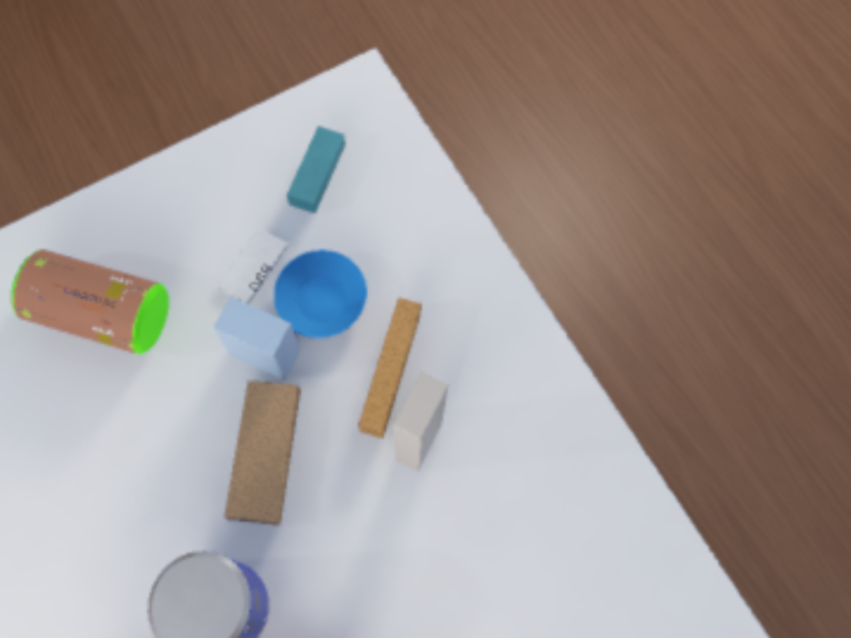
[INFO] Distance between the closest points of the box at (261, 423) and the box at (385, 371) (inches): 2
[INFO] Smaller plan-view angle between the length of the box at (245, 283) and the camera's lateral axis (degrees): 60
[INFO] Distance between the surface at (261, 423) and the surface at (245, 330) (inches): 4
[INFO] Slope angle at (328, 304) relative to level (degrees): 1
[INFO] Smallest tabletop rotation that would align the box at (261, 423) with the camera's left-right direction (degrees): 84
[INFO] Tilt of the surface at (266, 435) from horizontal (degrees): 0
